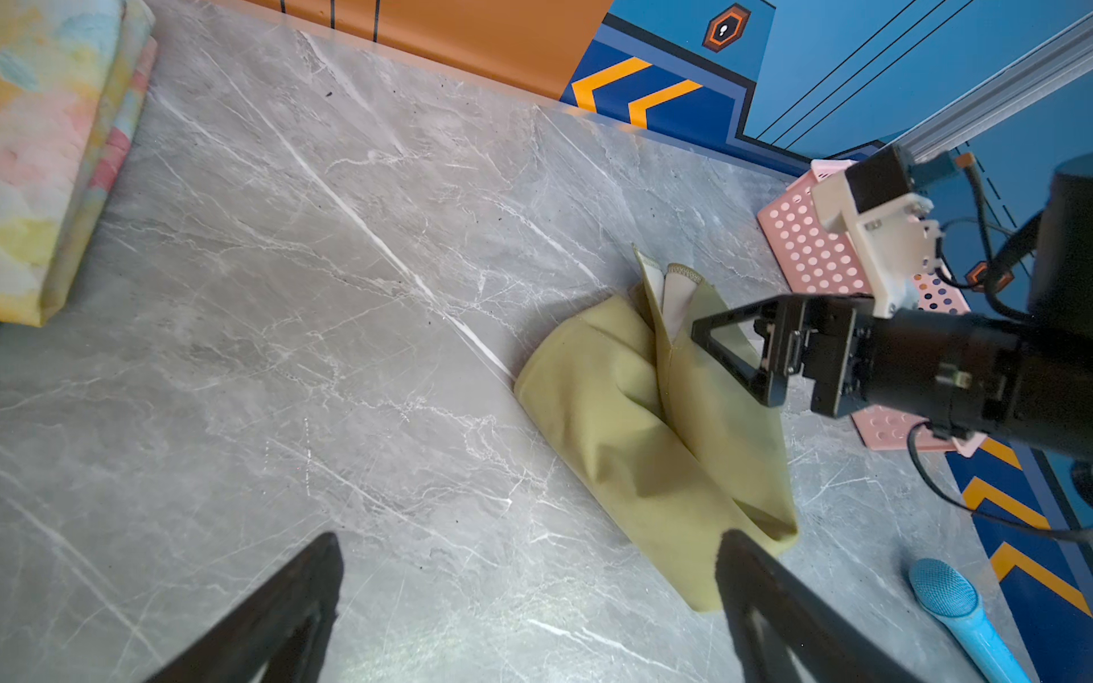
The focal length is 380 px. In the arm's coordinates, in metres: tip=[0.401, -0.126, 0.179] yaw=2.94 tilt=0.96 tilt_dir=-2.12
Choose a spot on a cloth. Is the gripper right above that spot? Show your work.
Cloth: pixel (666, 437)
Where the gripper would land: (416, 530)
Offset right in the picture ≈ 0.165 m
Offset up in the picture ≈ 0.055 m
Picture right, in the arm's axes = (cos(yaw), sin(yaw)) = (cos(2.94), sin(2.94)) = (-0.980, 0.200)
Picture up, in the arm's axes = (-sin(yaw), cos(yaw)) = (-0.200, -0.980)
Move = offset right × picture right + offset up × picture up = 0.165 × (-0.980, 0.200) + 0.055 × (-0.200, -0.980) = (-0.173, -0.021) m
Target = tip + move = (0.401, -0.126) + (-0.173, -0.021) = (0.228, -0.147) m
Distance to move = √((-0.173)² + (-0.021)²) = 0.174 m
Lined up (within 0.02 m)? 0.174 ≥ 0.02, so no
